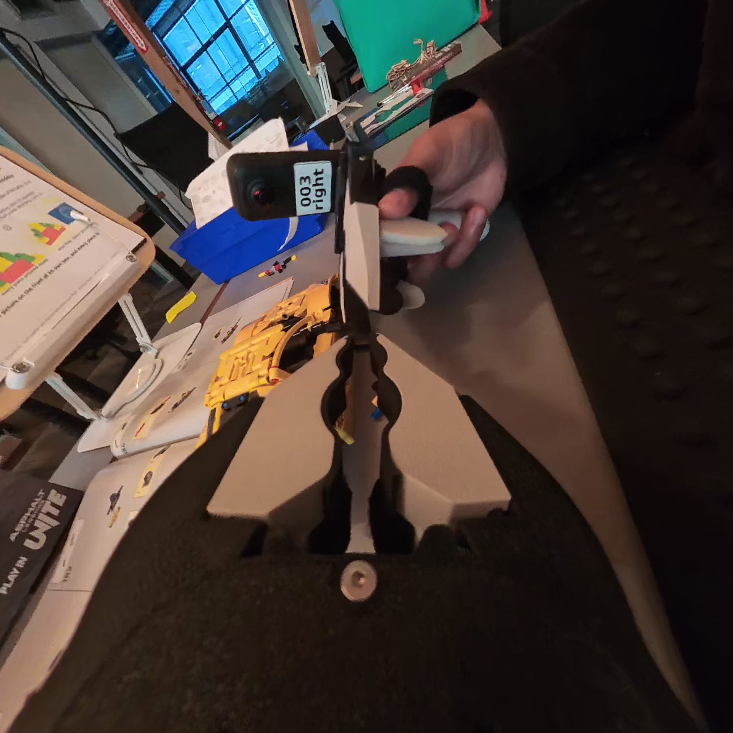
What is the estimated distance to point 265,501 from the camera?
0.07 meters

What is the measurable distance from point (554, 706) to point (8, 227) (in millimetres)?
594

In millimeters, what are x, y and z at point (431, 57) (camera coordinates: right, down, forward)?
(195, -918, 914)

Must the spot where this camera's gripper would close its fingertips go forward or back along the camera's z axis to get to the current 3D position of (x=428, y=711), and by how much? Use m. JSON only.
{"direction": "back", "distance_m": 0.115}

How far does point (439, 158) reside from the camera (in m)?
0.20

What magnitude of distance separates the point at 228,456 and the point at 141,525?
2.1 centimetres

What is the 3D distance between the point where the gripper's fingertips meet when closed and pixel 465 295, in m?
0.14

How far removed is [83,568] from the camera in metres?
0.28

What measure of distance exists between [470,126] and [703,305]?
173 millimetres

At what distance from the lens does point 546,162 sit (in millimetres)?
236

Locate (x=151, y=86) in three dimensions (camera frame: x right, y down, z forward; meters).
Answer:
(-3.172, -4.129, 4.534)

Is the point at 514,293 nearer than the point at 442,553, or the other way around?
the point at 442,553

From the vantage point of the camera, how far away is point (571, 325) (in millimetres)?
185

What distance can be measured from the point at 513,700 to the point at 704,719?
12.2cm

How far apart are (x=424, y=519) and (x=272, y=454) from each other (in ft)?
0.13

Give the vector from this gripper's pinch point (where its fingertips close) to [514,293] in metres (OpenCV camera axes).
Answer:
(0.112, -0.041, 0.081)

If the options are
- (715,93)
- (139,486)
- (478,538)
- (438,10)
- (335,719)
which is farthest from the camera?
(438,10)

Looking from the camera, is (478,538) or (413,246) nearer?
(478,538)

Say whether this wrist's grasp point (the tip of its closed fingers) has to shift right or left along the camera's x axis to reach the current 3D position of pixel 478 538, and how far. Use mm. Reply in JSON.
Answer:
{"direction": "right", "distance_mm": 22}

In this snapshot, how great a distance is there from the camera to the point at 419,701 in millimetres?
38

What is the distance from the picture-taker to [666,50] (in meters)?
0.21

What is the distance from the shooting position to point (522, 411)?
179 mm

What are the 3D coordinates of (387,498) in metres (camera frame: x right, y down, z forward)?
(0.013, 0.080, 0.186)

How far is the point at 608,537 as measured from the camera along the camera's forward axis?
130 mm

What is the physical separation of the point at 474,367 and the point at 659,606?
0.446 ft

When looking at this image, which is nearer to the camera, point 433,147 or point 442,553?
point 442,553

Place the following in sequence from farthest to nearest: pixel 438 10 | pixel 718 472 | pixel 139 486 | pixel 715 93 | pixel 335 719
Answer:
pixel 438 10 > pixel 139 486 > pixel 715 93 > pixel 718 472 > pixel 335 719
